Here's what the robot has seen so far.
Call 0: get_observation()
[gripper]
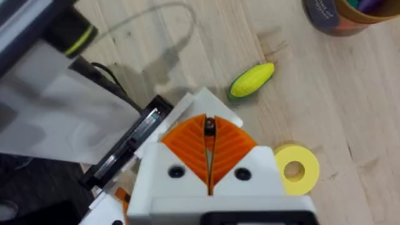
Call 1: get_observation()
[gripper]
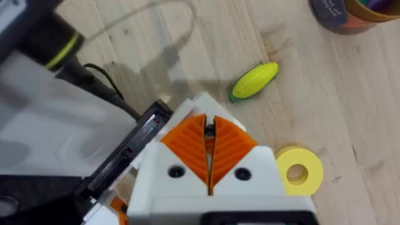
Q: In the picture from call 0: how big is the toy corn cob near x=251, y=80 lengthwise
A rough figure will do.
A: 9 centimetres
